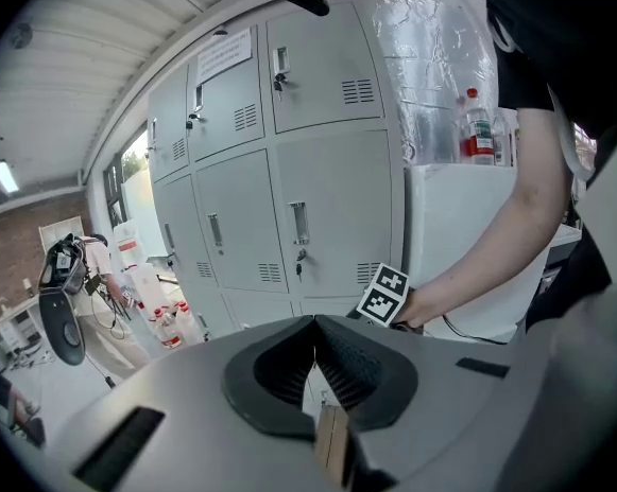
[INFO] depth of the lockers seen at column 332, row 216: 36 centimeters
[INFO] range to pixel column 204, row 265: 51 centimeters
[INFO] distance from camera to pixel column 366, row 197: 33 centimeters
[INFO] distance pixel column 204, row 265 to the lockers seen at column 332, row 216: 47 centimeters
[INFO] range to pixel column 330, row 244: 39 centimeters
[INFO] 3D dist pixel column 447, row 160 to pixel column 330, row 244: 40 centimeters
[INFO] pixel column 392, row 233 depth: 35 centimeters
